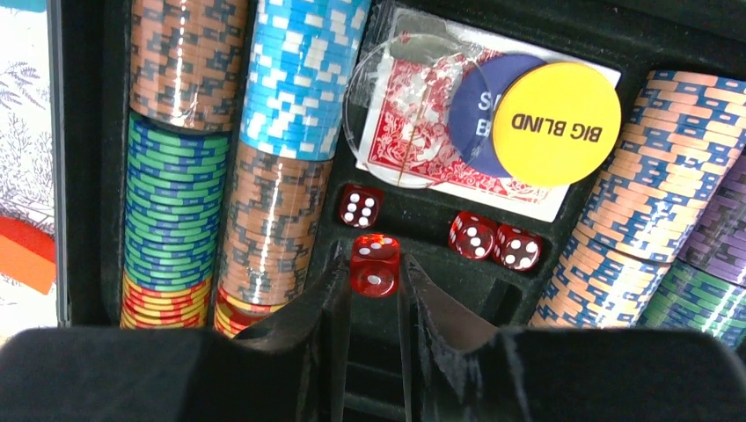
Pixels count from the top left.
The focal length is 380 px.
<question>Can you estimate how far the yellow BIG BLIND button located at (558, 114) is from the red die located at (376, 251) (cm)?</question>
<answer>Approximately 8.6 cm.</answer>
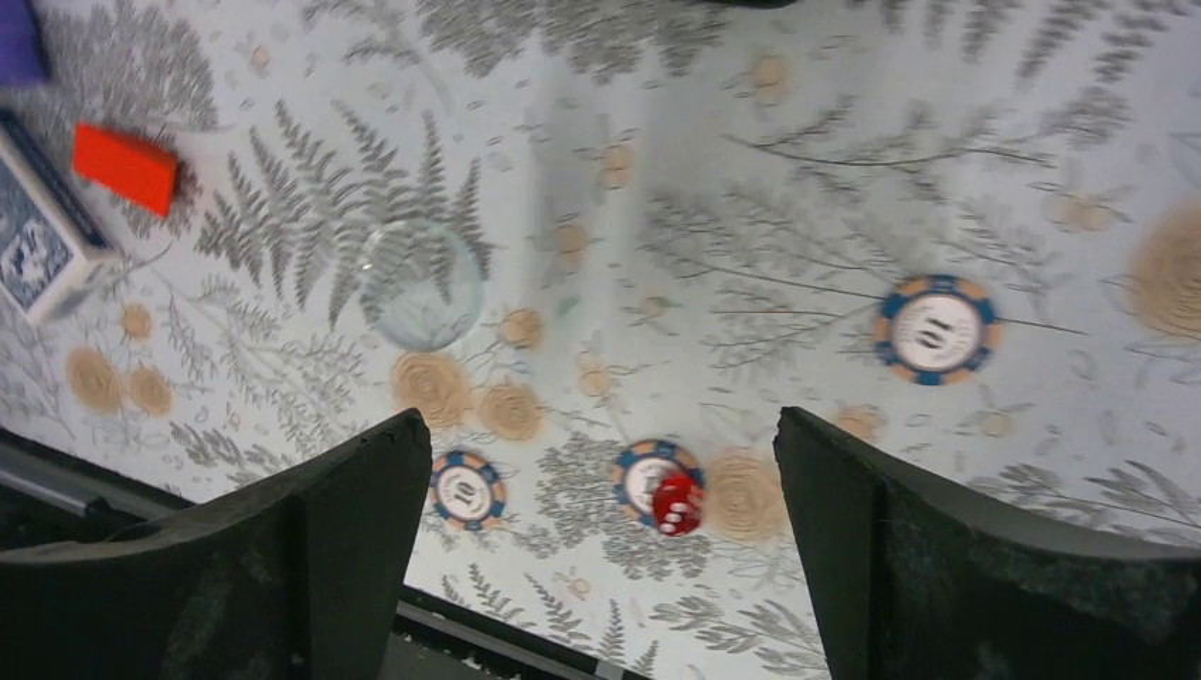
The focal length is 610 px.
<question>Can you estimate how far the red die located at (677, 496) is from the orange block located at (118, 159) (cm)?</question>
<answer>Approximately 29.0 cm.</answer>
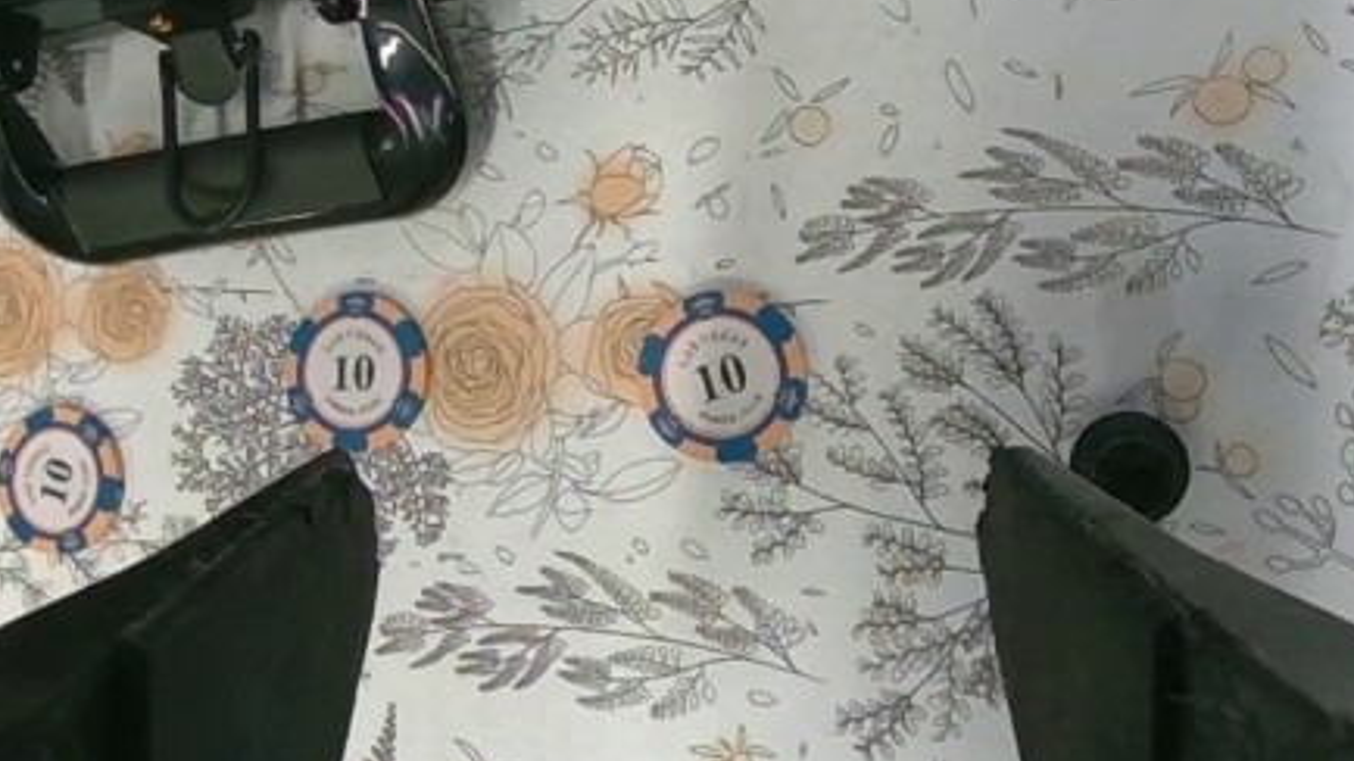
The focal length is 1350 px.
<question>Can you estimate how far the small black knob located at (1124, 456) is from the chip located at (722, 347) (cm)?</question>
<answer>Approximately 9.1 cm.</answer>
